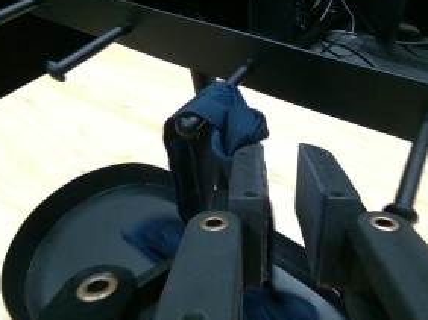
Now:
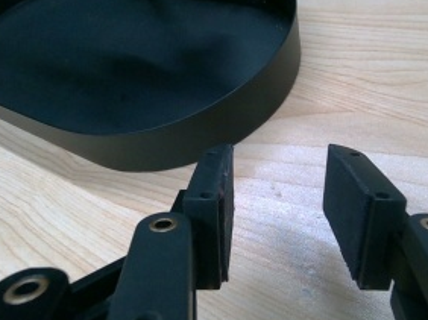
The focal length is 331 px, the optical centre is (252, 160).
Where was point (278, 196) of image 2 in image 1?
out of view
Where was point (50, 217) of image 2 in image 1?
out of view
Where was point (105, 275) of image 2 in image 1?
on the gripper
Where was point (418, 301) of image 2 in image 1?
on the gripper
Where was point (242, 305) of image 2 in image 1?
out of view
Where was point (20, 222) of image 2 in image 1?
out of view
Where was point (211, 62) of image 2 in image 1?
out of view
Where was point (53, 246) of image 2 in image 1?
out of view
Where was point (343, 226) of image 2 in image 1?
on the gripper
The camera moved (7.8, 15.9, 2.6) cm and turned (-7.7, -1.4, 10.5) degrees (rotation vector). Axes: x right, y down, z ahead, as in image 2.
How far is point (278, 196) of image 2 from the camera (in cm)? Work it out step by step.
Match in image 1: out of view, so can't triangulate
Depth by eye ≈ 14.1 cm
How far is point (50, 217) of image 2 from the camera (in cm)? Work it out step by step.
Match in image 1: out of view, so can't triangulate
Depth by eye ≈ 15.9 cm
